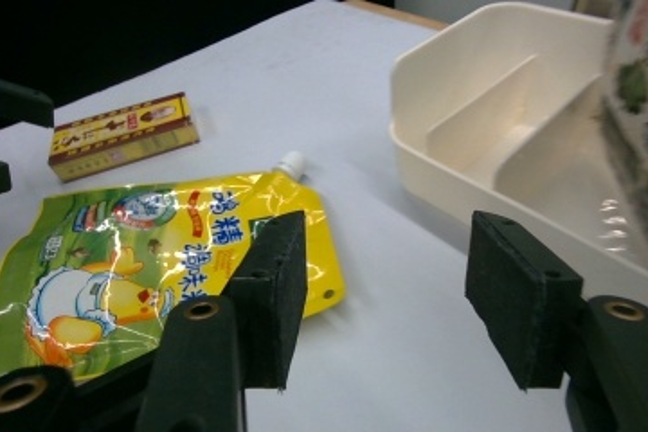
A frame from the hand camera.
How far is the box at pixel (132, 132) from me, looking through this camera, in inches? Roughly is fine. 13 inches
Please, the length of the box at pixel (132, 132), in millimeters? 118 millimeters
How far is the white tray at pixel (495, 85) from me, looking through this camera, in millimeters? 264 millimeters
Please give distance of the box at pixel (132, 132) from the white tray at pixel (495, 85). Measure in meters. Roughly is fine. 0.30 meters
